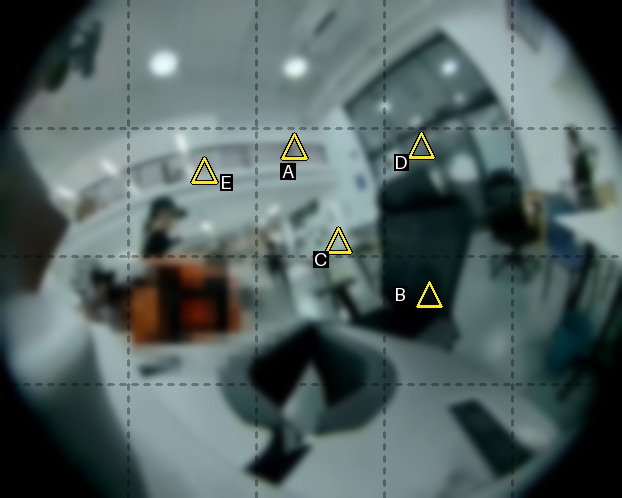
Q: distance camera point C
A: 465 centimeters
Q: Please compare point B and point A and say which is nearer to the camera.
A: point B
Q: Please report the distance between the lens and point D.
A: 242 centimeters
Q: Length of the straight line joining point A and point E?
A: 254 centimeters
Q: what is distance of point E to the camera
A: 269 centimeters
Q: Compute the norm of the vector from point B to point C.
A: 419 centimeters
